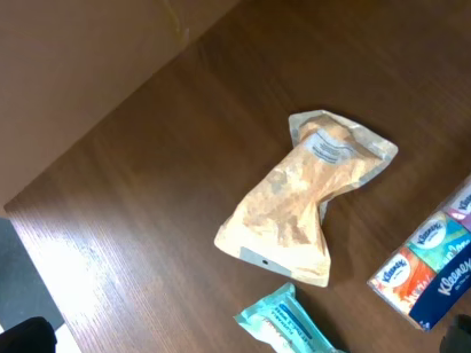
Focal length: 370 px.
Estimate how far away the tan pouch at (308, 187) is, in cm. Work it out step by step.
True size ~ 21.5 cm
Opposite edges: (267, 268), (345, 118)
Size in the image = sqrt((345 - 267)**2 + (268 - 118)**2) = 169 px
Depth = focal length * true size / size in the image = 370 * 21.5 / 169 = 47.1 cm
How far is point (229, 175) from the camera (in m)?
0.505
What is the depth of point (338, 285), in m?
0.440
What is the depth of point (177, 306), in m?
0.477
